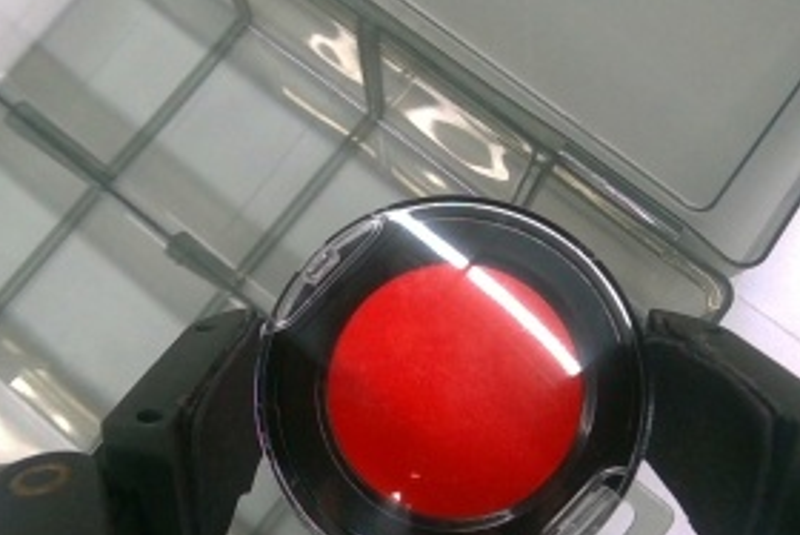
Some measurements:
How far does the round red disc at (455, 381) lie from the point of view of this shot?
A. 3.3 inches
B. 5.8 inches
A.
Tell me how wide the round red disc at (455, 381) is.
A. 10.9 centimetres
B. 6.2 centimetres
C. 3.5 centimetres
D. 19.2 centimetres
C.
